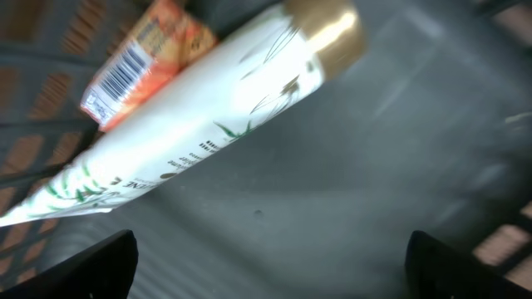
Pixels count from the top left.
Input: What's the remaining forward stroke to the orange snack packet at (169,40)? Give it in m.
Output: 0.072 metres
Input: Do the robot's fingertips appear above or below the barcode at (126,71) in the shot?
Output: below
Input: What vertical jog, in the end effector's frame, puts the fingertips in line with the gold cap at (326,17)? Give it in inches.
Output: up: 2.9 inches
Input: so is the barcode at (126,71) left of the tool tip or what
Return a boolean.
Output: true
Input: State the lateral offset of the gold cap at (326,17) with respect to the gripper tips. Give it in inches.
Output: right: 1.1 inches
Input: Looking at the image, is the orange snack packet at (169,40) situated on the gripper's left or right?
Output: left
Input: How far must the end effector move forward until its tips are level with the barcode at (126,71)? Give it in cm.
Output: 6.6 centimetres
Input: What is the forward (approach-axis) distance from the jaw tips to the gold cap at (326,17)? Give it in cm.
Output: 6.7 centimetres
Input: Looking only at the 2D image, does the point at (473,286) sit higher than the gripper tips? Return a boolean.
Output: false
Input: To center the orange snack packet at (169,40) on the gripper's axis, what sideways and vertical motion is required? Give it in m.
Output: left: 0.047 metres; up: 0.063 metres
